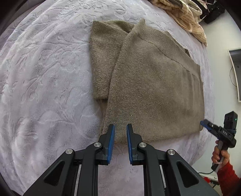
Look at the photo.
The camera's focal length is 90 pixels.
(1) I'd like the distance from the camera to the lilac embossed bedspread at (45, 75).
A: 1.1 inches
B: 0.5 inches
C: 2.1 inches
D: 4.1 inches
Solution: D
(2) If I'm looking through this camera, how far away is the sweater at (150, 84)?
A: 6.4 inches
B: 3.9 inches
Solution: A
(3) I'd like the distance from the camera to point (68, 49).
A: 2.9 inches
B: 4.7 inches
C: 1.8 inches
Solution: B
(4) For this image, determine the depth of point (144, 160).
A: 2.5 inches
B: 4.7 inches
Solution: A
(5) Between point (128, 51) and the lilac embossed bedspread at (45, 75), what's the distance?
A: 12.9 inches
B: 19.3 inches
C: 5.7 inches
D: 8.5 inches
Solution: C
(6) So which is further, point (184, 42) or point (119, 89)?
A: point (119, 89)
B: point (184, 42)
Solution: B
